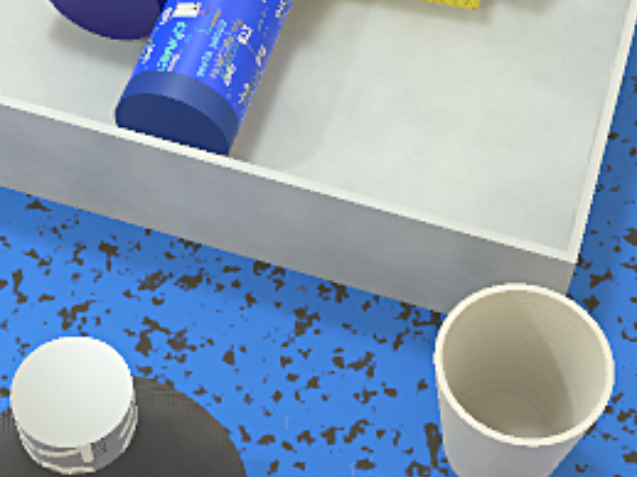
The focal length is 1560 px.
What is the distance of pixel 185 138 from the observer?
2.519 feet

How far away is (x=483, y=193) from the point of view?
31.12 inches

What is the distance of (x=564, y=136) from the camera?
810 mm

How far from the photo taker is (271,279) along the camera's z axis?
764 mm

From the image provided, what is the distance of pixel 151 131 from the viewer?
2.532 feet

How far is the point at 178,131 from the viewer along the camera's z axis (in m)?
0.764

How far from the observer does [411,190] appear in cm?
79.0
